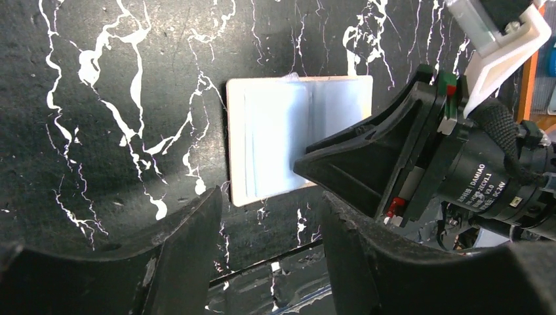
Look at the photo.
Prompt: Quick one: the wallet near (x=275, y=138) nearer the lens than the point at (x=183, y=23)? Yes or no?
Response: No

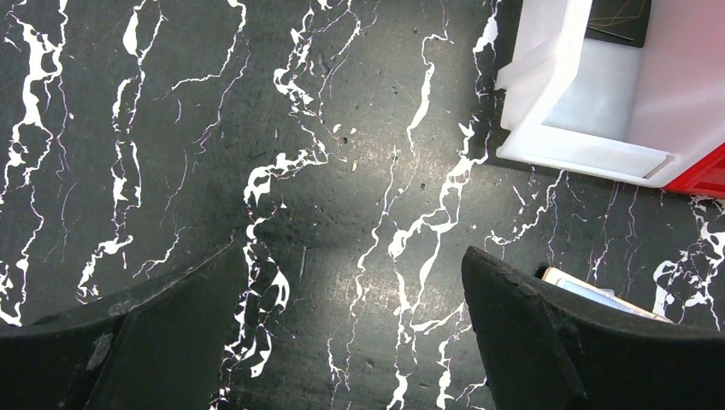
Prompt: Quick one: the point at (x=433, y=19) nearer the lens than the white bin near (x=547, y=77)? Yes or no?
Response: No

